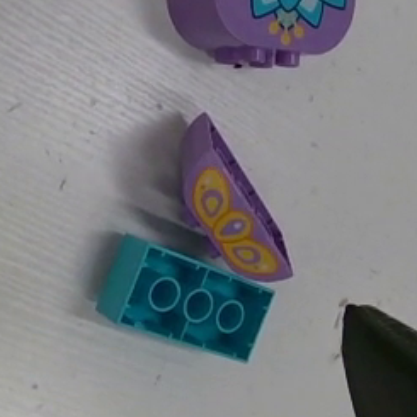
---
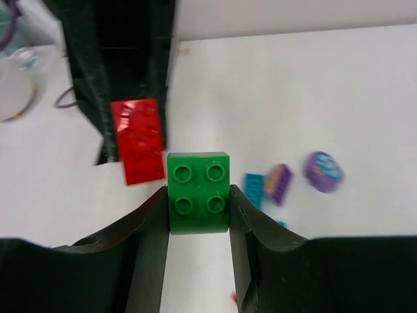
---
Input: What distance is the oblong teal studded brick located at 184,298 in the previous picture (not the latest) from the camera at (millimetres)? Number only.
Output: 248
